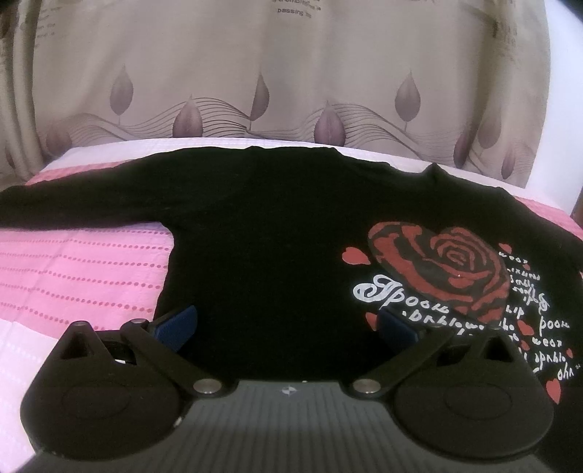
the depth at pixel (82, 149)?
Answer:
It's 0.38 m away.
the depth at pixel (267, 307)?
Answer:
It's 0.15 m away.
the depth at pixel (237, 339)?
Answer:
It's 0.13 m away.
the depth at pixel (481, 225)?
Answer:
It's 0.24 m away.
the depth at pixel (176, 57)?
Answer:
It's 0.34 m away.
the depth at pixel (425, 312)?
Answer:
It's 0.15 m away.
